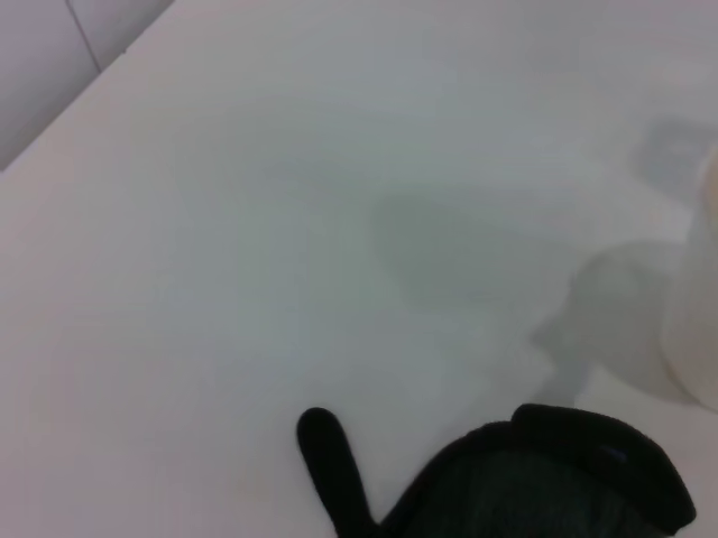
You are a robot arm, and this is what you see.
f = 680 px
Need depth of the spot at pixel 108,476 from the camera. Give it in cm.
24.2 centimetres.
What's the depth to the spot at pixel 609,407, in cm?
24.4 centimetres.
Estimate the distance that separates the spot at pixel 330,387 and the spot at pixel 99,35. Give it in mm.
262 millimetres.
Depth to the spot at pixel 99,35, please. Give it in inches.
15.5 inches.
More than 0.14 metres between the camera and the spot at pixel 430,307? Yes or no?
Yes.
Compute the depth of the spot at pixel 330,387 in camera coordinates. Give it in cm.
25.6 centimetres.
